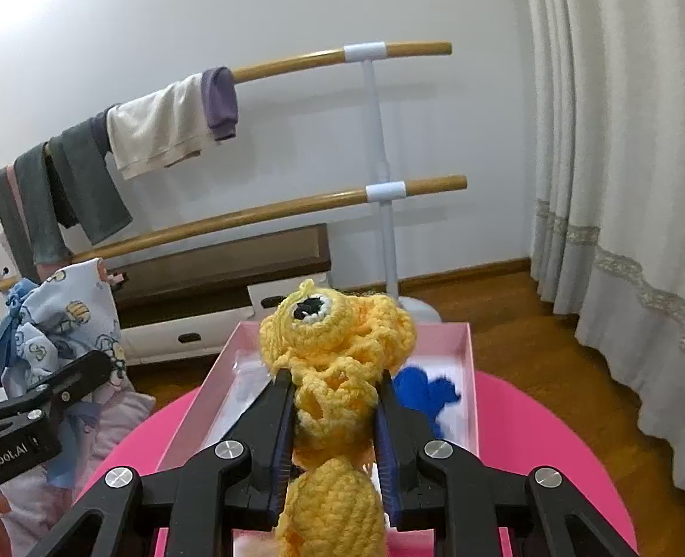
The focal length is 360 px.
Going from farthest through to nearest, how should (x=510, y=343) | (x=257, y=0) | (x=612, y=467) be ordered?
(x=510, y=343) > (x=257, y=0) > (x=612, y=467)

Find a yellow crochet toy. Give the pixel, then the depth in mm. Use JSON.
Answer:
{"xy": [335, 369], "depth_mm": 103}

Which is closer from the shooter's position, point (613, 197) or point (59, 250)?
point (613, 197)

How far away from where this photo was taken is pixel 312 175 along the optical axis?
144.1cm

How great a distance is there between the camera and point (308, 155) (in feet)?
4.57

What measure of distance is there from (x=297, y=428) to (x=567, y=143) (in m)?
1.35

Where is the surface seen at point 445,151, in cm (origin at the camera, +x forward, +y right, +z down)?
(143.7, 43.5, -53.8)

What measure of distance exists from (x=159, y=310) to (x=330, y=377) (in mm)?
1420

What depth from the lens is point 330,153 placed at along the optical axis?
139.9 cm

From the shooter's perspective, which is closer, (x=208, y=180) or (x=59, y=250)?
(x=59, y=250)

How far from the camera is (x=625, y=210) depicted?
0.88 m

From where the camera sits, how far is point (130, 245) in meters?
1.14

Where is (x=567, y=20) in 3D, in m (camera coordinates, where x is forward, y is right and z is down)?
(0.802, 0.747, -0.851)

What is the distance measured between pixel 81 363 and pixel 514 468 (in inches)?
13.50

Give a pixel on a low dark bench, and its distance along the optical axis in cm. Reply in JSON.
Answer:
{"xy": [229, 269], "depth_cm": 132.0}

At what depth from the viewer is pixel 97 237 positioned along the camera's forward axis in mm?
1098

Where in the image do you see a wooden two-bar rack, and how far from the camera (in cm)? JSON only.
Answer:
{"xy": [418, 189], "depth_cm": 113.7}

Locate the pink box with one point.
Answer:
(466, 375)

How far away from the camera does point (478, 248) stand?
67.70 inches

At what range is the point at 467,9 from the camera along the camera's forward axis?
110.5 cm

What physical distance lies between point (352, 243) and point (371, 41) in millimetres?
865
